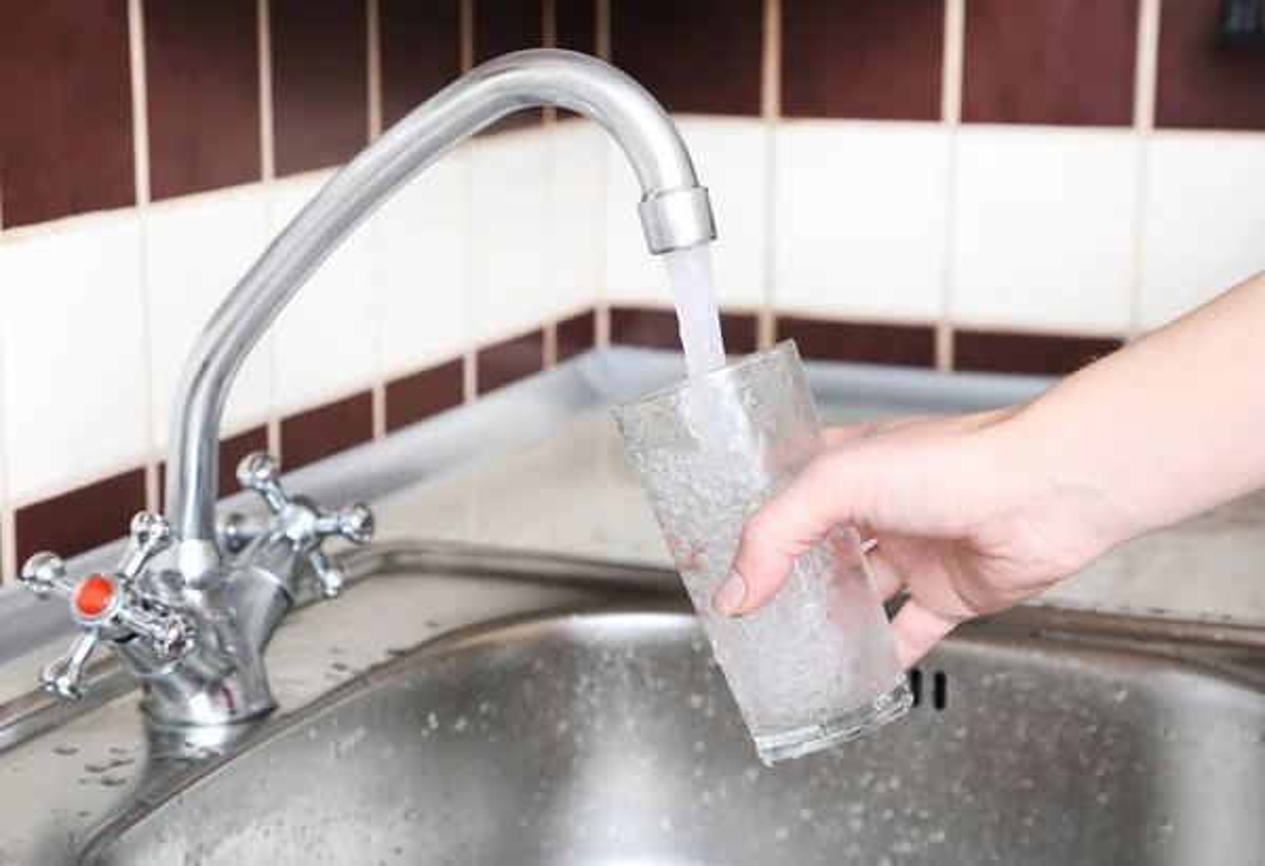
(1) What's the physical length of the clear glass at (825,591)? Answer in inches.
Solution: 4.9
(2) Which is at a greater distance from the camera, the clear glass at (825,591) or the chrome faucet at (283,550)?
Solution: chrome faucet
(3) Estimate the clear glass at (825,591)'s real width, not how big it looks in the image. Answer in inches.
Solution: 2.2
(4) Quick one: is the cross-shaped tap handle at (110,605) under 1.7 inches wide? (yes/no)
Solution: No.
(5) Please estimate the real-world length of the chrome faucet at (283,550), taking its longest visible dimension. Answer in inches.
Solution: 11.3
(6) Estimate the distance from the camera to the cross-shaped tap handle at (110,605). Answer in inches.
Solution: 43.5
